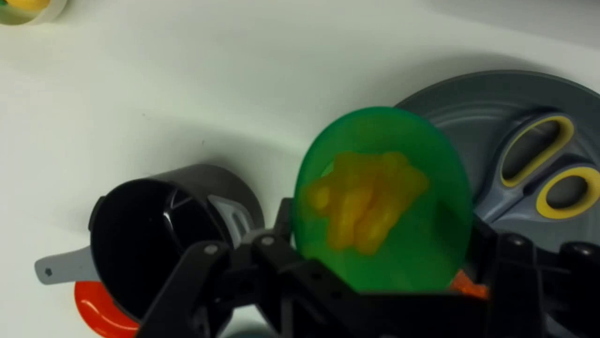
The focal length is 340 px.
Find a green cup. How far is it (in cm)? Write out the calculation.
Position in the image: (415, 263)
Opposite edges: (294, 199), (471, 199)
Apparent size = 471 − 294 = 177 px
Real size ≈ 7.5 cm
Distance = focal length × real size ÷ apparent size = 340 × 7.5 ÷ 177 = 14.4 cm
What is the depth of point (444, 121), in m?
0.28
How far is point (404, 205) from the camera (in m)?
0.15
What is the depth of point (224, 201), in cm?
22.9
